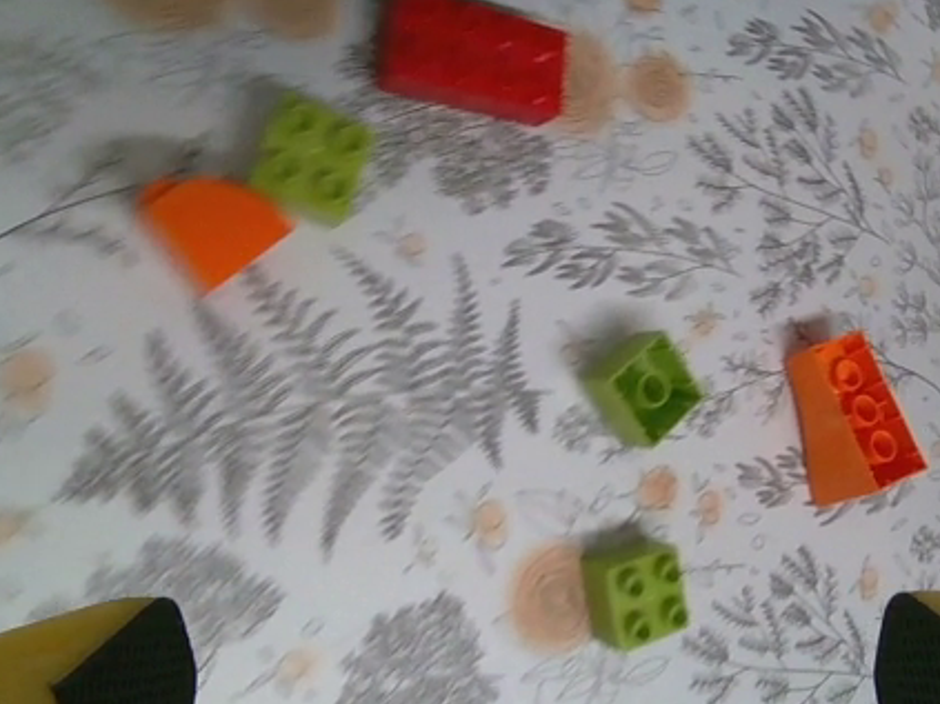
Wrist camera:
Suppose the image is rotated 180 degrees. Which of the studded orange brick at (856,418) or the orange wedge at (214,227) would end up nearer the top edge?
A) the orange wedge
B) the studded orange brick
B
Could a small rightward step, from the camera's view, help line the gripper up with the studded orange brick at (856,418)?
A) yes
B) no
A
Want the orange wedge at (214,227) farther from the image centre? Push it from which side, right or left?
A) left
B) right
B
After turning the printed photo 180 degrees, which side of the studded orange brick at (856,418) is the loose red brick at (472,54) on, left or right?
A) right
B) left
A
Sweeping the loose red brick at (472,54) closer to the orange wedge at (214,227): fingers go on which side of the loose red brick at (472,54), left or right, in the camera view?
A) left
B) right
B
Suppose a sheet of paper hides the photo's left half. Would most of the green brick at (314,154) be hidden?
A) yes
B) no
A
